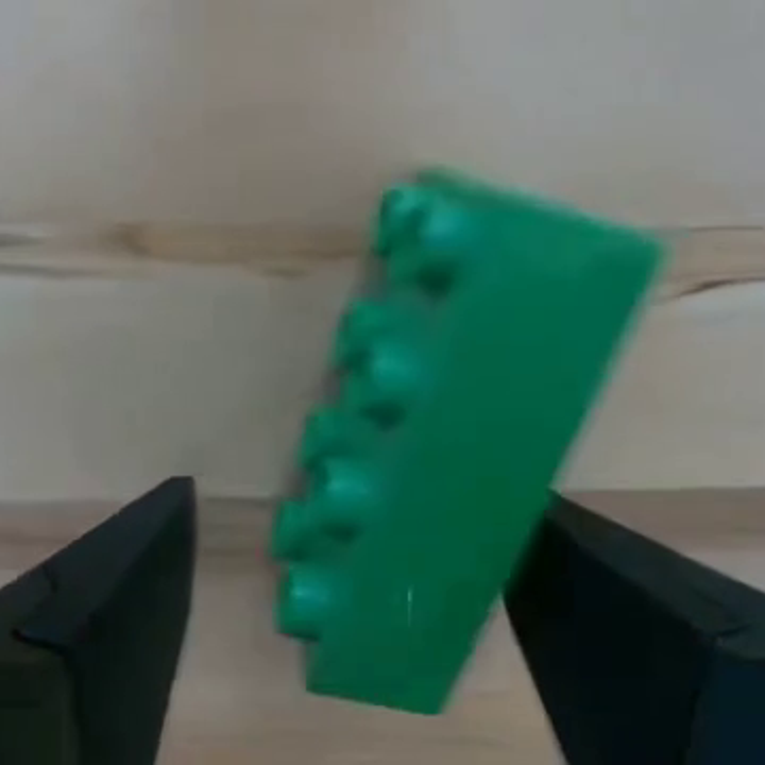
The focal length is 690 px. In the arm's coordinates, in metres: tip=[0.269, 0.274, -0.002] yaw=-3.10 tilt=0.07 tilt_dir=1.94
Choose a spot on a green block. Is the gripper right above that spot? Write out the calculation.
Green block: pixel (481, 330)
Spot straight below the gripper: (351, 501)
Error right in the picture ~ 0.011 m
Error up in the picture ~ 0.038 m
Picture right, in the arm's axes = (cos(yaw), sin(yaw)) = (cos(-3.10), sin(-3.10)) = (-0.999, -0.042)
Picture up, in the arm's axes = (-sin(yaw), cos(yaw)) = (0.042, -0.999)
Move = error right * picture right + error up * picture up = 0.011 * (-0.999, -0.042) + 0.038 * (0.042, -0.999) = (-0.009, -0.038) m
New position = tip + move = (0.269, 0.274) + (-0.009, -0.038) = (0.260, 0.236) m
Length of the move = sqrt((-0.009)**2 + (-0.038)**2) = 0.039 m
Lined up (within 0.02 m)? 0.039 >= 0.02, so no
